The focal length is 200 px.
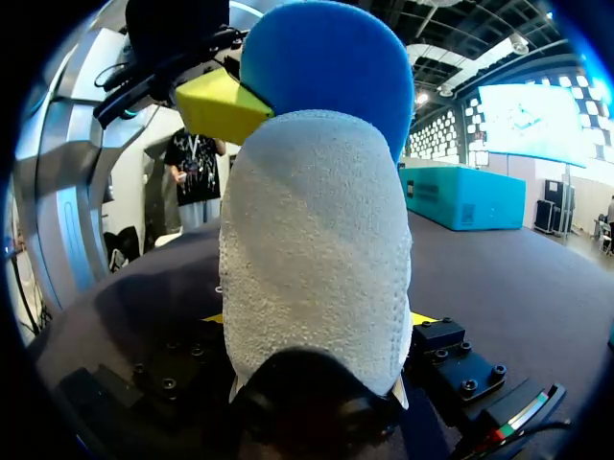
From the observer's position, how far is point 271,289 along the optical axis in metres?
0.056

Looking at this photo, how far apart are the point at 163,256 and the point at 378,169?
1.248 feet

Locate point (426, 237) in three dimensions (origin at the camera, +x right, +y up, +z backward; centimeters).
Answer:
(20.2, -0.3, -34.7)

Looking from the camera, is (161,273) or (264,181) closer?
(264,181)

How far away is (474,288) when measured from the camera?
0.167 metres

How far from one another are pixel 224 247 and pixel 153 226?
307.8 cm

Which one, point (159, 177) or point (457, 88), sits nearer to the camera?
point (159, 177)

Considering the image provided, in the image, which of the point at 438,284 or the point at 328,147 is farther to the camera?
the point at 438,284

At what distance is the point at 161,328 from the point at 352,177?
0.623ft

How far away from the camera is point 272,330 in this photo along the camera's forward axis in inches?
2.13

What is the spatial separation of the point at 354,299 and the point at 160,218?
2998 millimetres

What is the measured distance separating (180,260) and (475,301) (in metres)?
0.398

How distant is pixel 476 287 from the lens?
6.69 inches

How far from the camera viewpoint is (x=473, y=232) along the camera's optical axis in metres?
0.354

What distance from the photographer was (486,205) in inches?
13.79

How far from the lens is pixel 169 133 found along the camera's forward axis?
2.060m

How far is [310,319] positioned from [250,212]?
0.037 metres

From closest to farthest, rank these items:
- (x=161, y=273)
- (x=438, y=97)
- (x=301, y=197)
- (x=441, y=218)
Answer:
(x=301, y=197) → (x=161, y=273) → (x=441, y=218) → (x=438, y=97)

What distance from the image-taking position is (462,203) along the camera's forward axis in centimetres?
35.3

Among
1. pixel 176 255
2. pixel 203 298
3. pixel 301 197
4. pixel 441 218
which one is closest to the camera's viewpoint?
pixel 301 197

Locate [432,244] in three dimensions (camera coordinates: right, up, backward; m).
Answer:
(0.191, -0.016, -0.307)

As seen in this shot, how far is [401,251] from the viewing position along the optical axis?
61mm

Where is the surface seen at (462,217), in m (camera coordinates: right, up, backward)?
(0.312, 0.041, -0.361)
